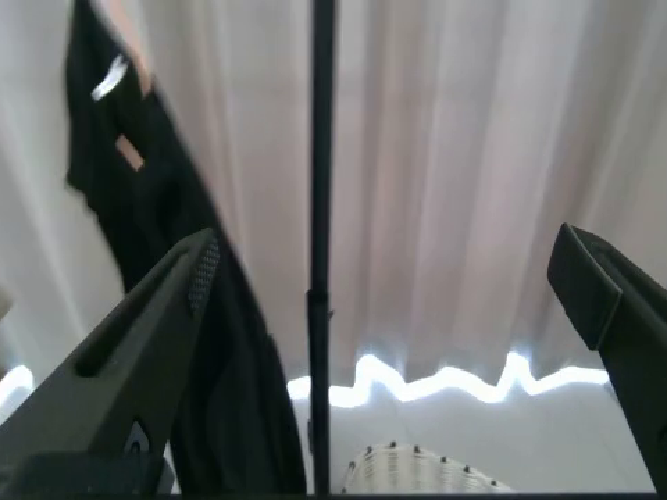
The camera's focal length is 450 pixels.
Depth-wise, how much farther is the surface at (513, 320) than the surface at (452, 96)? Use cm. Answer: Approx. 31.6 centimeters.
Can you tell how far the surface at (493, 338) is from the camera? Use cm. Answer: Approx. 115.5 centimeters.
Guess how far the surface at (577, 159) is from the lens. Use cm. Answer: Approx. 89.8 centimeters.
Tell me how much more distant the surface at (357, 334) is than the surface at (78, 54). Use cm. Answer: Approx. 73.5 centimeters.
Need depth of the surface at (211, 118) from the camera. Use cm. Answer: Approx. 82.2 centimeters.
how far away is the surface at (211, 118) from the surface at (357, 334)
Use cm. Answer: Approx. 58.6 centimeters.
